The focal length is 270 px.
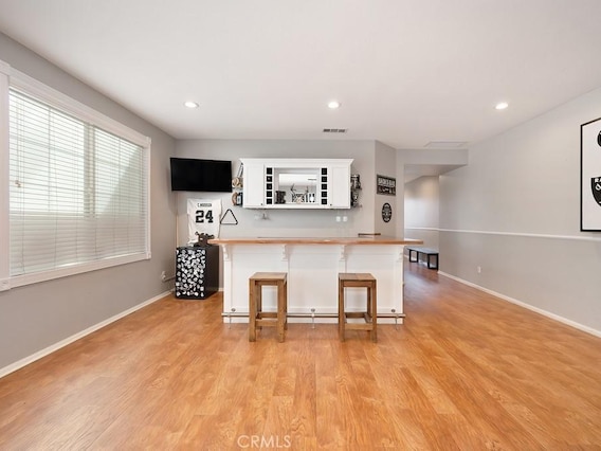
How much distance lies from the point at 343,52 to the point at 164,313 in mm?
3669

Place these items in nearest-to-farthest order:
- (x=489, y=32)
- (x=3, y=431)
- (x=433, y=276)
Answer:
1. (x=3, y=431)
2. (x=489, y=32)
3. (x=433, y=276)

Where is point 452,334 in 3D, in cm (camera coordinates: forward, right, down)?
(285, 166, 118)

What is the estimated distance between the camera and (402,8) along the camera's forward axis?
1.82m

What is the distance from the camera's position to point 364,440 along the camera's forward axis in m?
1.45

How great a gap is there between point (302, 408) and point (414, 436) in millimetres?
673

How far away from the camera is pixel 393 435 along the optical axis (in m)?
1.48

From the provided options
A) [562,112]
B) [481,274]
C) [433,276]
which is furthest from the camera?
[433,276]

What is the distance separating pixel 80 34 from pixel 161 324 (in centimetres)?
287

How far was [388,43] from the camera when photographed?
2.19 m

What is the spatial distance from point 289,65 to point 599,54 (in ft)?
9.06

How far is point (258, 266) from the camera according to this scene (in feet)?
10.5

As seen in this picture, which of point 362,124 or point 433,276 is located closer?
point 362,124

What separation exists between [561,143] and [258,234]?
15.0 feet

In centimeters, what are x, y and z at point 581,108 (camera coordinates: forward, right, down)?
(300, 331, -137)

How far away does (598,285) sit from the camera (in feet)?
9.18

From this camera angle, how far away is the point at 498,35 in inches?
80.6

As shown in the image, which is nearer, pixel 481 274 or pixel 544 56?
pixel 544 56

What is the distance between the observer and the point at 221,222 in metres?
4.95

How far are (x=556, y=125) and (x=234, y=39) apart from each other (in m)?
4.03

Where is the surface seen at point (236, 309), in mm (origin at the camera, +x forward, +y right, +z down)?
(3264, -757, 1011)

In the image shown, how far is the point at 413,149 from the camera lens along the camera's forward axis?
17.7 ft

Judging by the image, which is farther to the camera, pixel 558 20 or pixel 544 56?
pixel 544 56
